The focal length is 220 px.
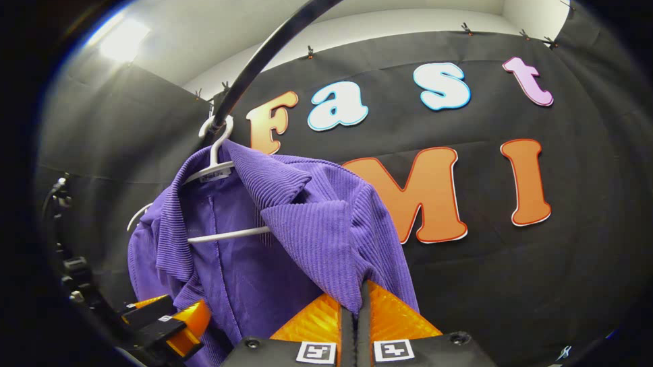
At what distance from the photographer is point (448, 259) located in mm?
524

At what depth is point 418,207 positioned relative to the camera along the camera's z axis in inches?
23.39

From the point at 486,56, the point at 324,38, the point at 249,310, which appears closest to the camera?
the point at 249,310

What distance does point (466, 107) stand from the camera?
1.904 feet

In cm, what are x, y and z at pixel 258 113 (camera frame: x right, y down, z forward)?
(-33.6, -38.3, 96.0)

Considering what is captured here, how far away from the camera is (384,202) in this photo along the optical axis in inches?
25.26

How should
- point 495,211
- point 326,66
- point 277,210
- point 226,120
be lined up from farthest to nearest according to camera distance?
point 326,66, point 495,211, point 226,120, point 277,210

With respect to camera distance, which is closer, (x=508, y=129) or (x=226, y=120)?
(x=226, y=120)

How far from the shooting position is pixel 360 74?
2.558 feet

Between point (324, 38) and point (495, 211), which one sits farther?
point (324, 38)

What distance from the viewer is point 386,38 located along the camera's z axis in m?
0.77

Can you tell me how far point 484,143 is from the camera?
540 mm

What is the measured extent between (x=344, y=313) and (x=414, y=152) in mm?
632

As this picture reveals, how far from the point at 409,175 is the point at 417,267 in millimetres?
323

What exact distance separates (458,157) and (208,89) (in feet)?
6.12

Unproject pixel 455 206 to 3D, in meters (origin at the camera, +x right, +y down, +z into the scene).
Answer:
(0.377, 0.076, 0.547)

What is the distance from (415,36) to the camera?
0.71m

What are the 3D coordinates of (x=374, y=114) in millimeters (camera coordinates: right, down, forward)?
(165, -281, 721)

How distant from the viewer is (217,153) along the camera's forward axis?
0.28 metres

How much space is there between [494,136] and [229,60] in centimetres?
201.8

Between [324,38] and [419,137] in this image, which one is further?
[324,38]

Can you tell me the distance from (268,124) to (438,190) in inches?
30.00

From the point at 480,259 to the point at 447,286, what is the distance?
5.44 inches
